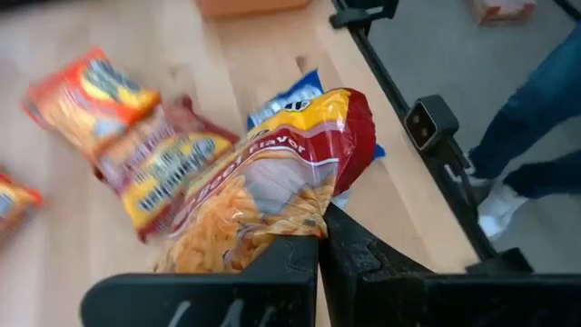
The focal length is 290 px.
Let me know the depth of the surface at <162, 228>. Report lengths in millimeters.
294 millimeters.

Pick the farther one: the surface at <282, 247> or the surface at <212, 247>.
The surface at <212, 247>.

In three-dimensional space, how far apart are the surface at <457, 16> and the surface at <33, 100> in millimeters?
1861 millimeters.

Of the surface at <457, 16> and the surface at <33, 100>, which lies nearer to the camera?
The surface at <33, 100>.

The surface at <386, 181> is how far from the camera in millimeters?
318 millimeters.

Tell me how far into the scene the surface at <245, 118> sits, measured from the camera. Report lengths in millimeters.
363 millimeters.

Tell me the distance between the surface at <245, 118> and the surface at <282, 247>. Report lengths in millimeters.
309 millimeters.

